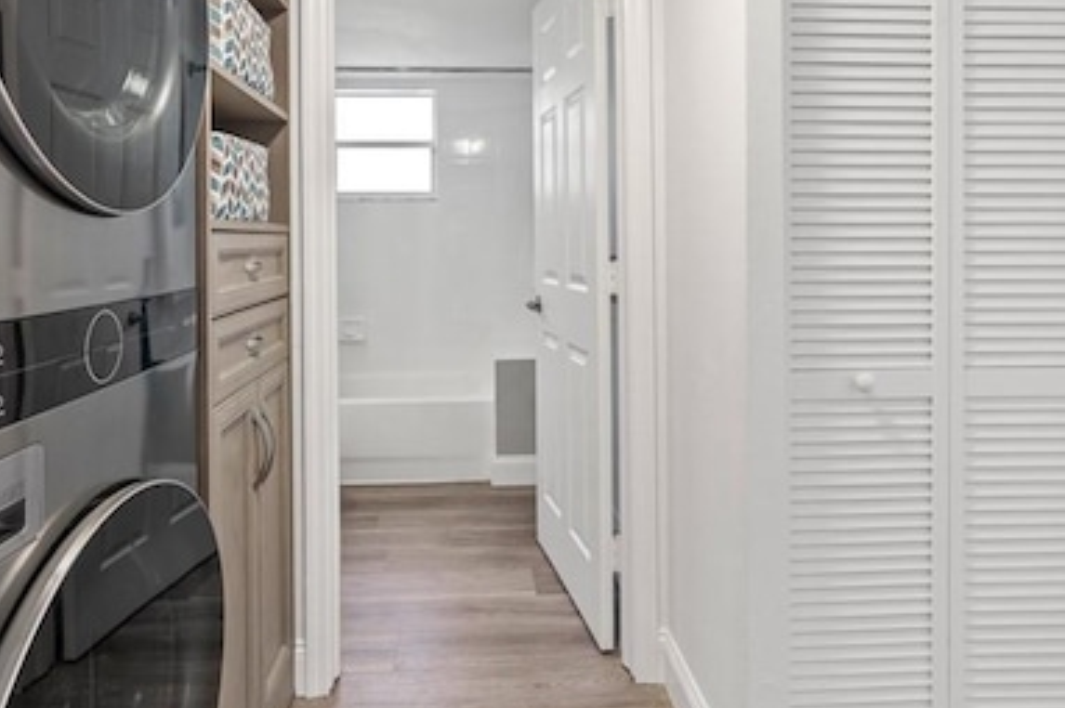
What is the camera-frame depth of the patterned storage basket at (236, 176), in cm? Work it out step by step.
Edges: (238, 136), (238, 222)
Physical size across the line of sight ≈ 17.9 cm
Size in the image = 222 - 136 = 86 px
Focal length ≈ 880 px
Distance = focal length · physical size / size in the image = 880 · 17.9 / 86 = 183.2 cm
